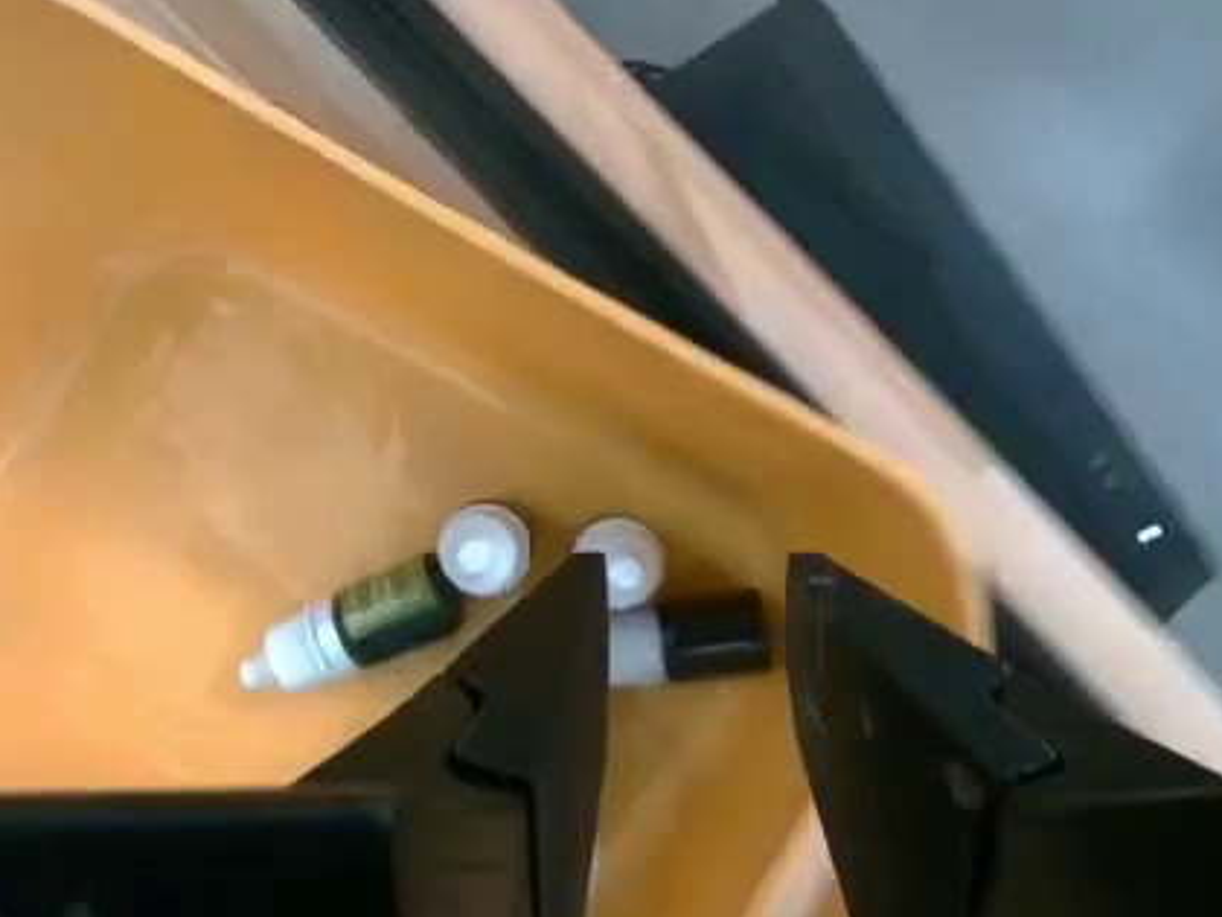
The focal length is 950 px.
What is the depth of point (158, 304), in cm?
21.4
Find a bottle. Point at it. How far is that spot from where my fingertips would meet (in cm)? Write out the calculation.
Where the fingertips would meet: at (705, 588), depth ≈ 10.9 cm
Bottle: at (397, 612), depth ≈ 19.8 cm
Ahead = object depth - fingertip depth = 19.8 - 10.9 = 8.9 cm
Right of the fingertips ≈ -5.6 cm
Down from the fingertips ≈ 2.0 cm
Total distance = sqrt(ahead^2 + right^2 + down^2) = sqrt(8.9^2 + (-5.6)^2 + 2.0^2) = 10.7 cm
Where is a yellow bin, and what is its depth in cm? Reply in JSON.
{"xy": [155, 385], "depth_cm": 21.5}
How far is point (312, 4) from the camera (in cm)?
21.6
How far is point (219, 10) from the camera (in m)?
0.223
